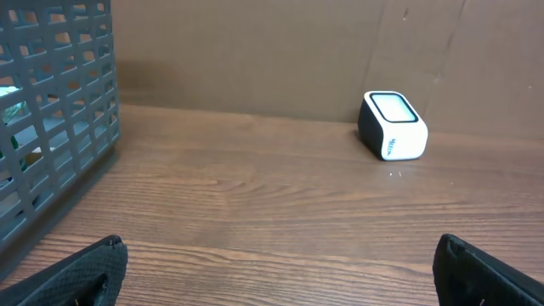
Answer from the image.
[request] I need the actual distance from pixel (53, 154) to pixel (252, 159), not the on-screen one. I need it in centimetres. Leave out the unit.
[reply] 26.5
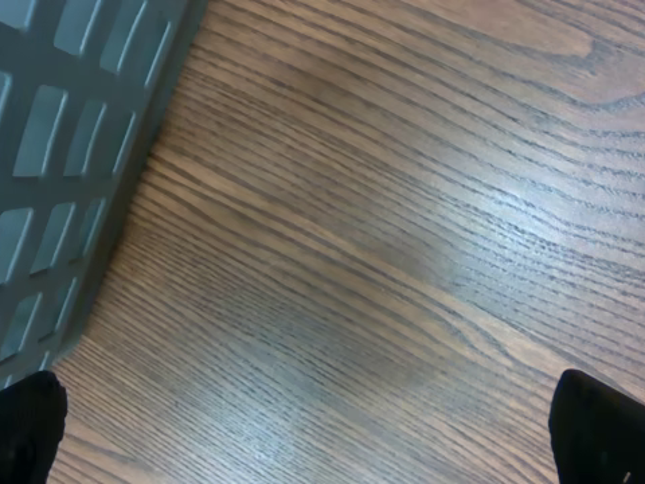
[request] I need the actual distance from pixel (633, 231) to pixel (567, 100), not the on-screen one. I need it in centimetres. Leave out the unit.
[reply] 6.3
